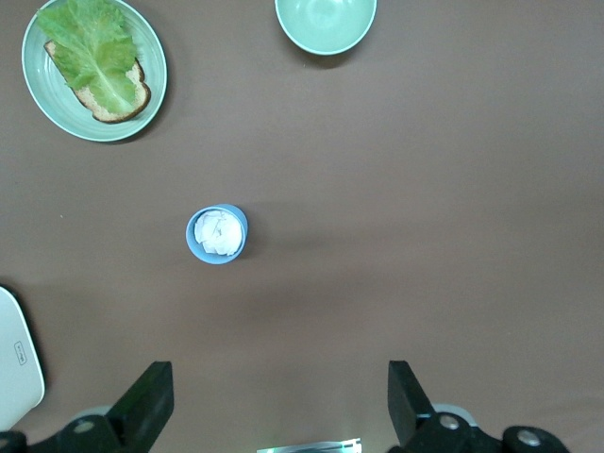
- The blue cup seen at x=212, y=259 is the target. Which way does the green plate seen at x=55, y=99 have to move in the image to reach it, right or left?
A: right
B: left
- A
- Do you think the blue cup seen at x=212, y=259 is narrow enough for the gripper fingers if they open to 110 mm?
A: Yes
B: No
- A
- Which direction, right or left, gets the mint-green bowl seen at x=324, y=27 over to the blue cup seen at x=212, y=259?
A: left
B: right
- A
